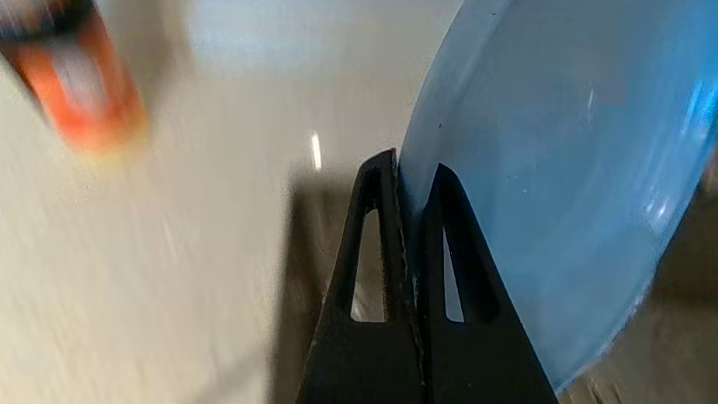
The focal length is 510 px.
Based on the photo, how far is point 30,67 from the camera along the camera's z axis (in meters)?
0.28

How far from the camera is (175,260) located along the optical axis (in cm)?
33.7

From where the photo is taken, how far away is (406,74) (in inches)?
16.44

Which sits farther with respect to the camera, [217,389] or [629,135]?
[217,389]

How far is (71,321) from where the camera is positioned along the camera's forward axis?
12.14 inches

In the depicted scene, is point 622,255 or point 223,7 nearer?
point 622,255

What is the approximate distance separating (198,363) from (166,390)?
0.073 ft

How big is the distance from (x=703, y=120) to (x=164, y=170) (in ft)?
1.10

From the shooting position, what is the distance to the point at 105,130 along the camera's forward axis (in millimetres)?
346

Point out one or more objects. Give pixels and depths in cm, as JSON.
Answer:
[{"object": "grey-blue plate", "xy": [584, 108], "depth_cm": 17.4}, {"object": "orange bottle", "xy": [50, 38], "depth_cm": 26.6}]

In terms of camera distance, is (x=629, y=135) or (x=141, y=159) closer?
(x=629, y=135)

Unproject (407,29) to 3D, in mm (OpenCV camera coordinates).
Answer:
(37, -132, 387)

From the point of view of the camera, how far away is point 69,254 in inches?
13.18

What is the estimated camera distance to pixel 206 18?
0.38 m

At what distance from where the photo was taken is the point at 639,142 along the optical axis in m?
0.20

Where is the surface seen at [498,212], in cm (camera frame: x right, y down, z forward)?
(4.8, 0.4, 17.6)

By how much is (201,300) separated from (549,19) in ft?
0.86

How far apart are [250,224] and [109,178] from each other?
0.12 m
